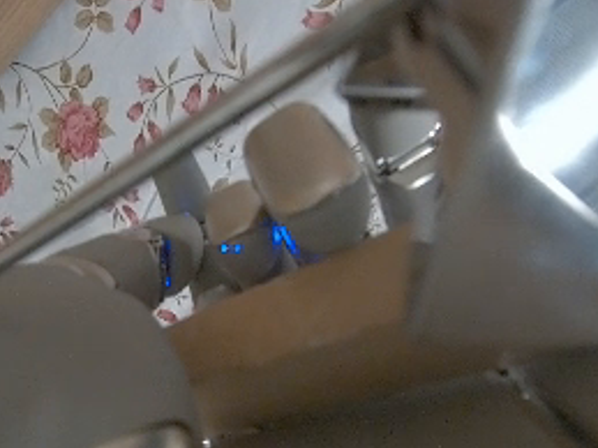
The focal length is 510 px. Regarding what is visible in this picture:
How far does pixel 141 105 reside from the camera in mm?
474

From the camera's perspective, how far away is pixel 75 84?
488mm

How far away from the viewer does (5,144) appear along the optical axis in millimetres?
524

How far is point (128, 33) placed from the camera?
466 millimetres

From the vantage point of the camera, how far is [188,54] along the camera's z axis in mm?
453

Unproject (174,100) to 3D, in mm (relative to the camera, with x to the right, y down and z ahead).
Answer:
(-115, -102, 463)

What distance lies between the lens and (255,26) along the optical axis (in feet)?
1.425

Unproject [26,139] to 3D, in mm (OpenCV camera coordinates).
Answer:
(-290, -83, 516)

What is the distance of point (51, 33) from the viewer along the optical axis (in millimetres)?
486

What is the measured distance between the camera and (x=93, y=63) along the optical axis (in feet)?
1.575

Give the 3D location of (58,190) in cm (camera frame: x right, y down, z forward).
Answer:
(-25.6, -3.3, 51.7)

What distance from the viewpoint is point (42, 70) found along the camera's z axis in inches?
19.49
